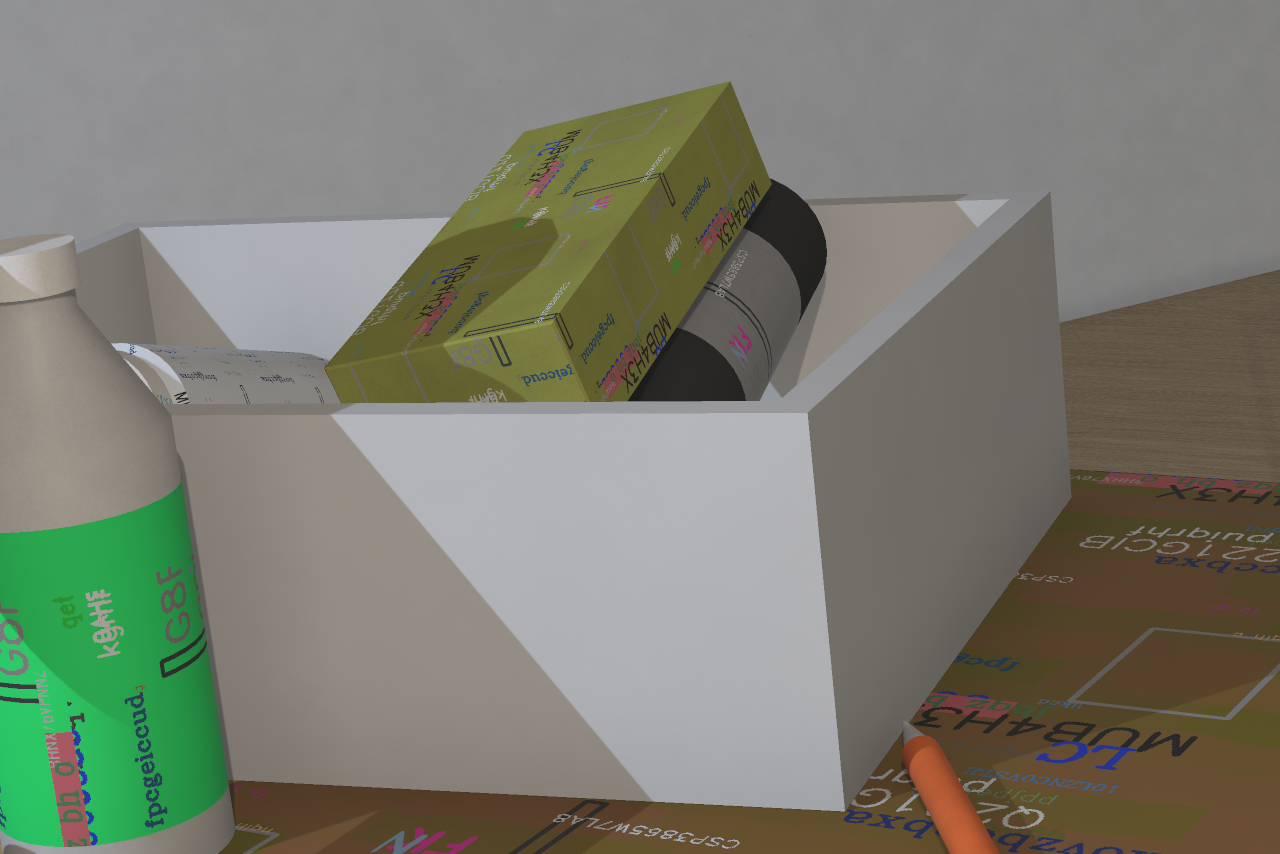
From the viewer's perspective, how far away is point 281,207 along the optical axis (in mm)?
3492

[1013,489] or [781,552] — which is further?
[1013,489]

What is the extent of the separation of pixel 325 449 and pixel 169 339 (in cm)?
36.9

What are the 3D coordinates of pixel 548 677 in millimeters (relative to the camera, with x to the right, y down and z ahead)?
(-27, 75, 835)

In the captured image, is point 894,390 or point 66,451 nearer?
point 66,451

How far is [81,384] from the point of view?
78.9 cm

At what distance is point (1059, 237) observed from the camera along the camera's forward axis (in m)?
4.060

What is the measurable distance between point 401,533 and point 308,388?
0.290m

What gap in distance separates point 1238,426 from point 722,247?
102.53 inches

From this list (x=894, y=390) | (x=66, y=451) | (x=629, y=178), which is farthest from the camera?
(x=629, y=178)

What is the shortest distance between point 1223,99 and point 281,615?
3475 millimetres

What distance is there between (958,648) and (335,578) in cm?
21.3

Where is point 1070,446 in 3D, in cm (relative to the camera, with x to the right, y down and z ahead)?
(53.3, 2.4, 347.0)

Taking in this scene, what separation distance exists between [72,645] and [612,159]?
0.283 metres

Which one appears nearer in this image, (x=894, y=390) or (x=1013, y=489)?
(x=894, y=390)

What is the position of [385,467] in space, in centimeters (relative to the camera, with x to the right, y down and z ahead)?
(-7.6, 1.2, 83.4)

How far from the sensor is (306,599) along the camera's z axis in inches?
33.76

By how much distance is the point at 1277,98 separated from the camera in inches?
165.41

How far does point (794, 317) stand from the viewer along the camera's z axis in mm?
1009

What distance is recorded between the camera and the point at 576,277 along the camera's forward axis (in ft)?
2.911

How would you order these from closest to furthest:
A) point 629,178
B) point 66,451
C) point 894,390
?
point 66,451 → point 894,390 → point 629,178

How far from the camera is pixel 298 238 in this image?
3.787ft

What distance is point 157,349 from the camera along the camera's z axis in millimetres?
1049
